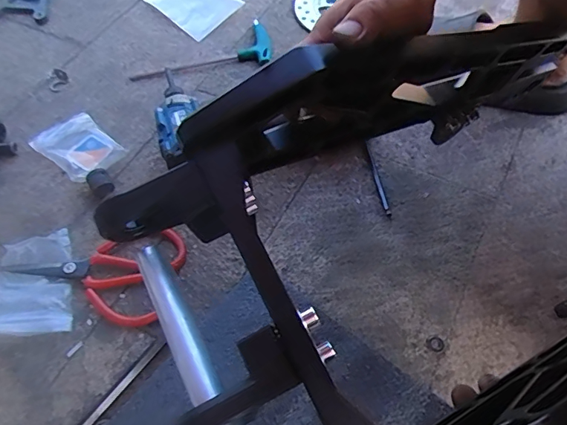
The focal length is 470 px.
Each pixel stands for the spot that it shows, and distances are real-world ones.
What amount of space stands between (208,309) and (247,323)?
0.147ft

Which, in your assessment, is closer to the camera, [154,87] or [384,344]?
[384,344]

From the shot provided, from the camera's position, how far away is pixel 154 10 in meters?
0.727

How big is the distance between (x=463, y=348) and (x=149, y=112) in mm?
462

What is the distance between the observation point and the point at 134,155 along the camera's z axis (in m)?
0.574

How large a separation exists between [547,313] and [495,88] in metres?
0.219

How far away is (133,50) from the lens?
2.222 ft

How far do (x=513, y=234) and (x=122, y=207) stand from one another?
399 mm

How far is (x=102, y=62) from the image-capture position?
2.189ft

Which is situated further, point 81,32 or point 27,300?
point 81,32

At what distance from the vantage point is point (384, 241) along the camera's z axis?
1.636ft

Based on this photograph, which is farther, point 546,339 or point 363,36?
point 546,339

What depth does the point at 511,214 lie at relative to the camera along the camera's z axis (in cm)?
50.9

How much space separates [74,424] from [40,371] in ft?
0.207

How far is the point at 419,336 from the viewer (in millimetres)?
442

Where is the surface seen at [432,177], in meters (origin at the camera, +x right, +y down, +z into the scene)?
(0.169, -0.039, 0.539)

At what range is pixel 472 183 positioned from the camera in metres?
0.531

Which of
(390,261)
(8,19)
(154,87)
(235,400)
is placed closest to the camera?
(235,400)

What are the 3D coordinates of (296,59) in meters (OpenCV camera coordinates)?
(0.008, -0.093, 0.287)

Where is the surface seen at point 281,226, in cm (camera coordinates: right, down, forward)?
(-0.2, 1.5, 51.4)

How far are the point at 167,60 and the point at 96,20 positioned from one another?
151mm

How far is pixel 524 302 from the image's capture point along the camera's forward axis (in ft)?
1.496

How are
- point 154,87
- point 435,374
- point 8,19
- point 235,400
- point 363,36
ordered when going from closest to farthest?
point 235,400 < point 363,36 < point 435,374 < point 154,87 < point 8,19
